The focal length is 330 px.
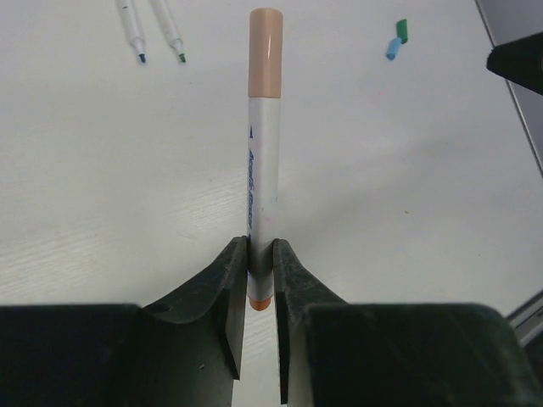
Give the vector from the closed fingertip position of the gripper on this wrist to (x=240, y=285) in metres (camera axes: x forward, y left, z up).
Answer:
(-0.036, 0.006, -0.010)

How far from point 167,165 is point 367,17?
33.4cm

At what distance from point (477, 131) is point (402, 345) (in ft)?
1.812

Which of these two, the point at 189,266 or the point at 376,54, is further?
the point at 376,54

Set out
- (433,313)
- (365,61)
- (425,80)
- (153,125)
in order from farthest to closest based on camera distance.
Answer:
(425,80), (365,61), (153,125), (433,313)

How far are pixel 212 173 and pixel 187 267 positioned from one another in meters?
0.088

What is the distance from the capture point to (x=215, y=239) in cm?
29.7

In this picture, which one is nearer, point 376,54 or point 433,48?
point 376,54

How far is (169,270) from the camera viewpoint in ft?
0.906

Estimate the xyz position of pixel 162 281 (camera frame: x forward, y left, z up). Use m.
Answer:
(0.273, 0.092, -0.060)

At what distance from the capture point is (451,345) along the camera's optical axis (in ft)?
0.102

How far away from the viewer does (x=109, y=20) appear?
292 mm

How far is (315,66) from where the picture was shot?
0.379 metres

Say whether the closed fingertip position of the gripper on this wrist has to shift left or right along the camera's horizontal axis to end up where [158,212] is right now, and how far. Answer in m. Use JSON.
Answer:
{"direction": "left", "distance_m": 0.092}

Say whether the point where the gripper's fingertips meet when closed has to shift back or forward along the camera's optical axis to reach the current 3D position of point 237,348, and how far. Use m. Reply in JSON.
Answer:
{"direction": "back", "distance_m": 0.047}

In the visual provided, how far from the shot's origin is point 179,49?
1.018ft

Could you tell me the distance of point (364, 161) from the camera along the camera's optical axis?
38.4 cm

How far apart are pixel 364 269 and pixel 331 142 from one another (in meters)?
0.143

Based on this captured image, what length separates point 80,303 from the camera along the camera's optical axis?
9.70 inches

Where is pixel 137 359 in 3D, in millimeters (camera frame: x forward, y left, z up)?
(38, 16, -18)

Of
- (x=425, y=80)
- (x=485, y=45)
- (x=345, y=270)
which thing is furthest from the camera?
(x=485, y=45)

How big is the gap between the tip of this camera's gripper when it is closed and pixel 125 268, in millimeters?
163

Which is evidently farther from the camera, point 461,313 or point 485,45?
point 485,45

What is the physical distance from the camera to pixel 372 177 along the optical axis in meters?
0.385

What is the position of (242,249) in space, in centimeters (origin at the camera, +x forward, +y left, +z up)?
(12.6, 1.2, -1.6)

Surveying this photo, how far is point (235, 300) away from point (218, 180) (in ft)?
0.725

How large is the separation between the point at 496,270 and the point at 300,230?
30.4cm
